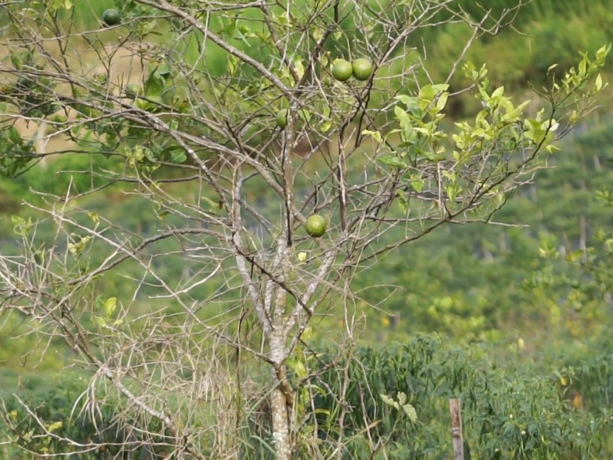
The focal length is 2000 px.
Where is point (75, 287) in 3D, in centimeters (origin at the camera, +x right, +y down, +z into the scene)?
(-58, 14, 498)

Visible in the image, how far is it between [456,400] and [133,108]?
4.35 ft

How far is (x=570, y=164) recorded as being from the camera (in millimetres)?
13284

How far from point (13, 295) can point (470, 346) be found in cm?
206

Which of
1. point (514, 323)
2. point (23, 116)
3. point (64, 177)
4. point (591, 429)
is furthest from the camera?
point (64, 177)

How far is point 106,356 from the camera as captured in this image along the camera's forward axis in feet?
18.3

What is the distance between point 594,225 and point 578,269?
64 cm

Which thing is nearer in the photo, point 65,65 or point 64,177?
point 65,65

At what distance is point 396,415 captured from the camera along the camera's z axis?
21.6 feet

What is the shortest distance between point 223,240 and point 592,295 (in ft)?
18.4

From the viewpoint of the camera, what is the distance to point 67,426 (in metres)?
6.74

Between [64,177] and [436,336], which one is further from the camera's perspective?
[64,177]

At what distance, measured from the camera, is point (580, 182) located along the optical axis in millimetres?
13081

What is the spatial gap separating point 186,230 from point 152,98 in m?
0.38

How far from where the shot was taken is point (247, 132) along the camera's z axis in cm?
706

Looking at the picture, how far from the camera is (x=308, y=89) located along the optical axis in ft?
15.0

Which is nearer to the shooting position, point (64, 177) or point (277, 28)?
point (277, 28)

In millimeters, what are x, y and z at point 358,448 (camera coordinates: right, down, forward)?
(156, 661, 6042)

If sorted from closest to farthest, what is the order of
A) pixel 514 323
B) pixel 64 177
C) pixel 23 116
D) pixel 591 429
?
pixel 23 116
pixel 591 429
pixel 514 323
pixel 64 177

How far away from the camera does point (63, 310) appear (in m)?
5.19

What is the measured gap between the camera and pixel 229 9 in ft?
16.8

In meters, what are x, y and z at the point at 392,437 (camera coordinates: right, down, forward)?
(0.28, 0.67, 6.46)

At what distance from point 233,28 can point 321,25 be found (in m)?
0.39
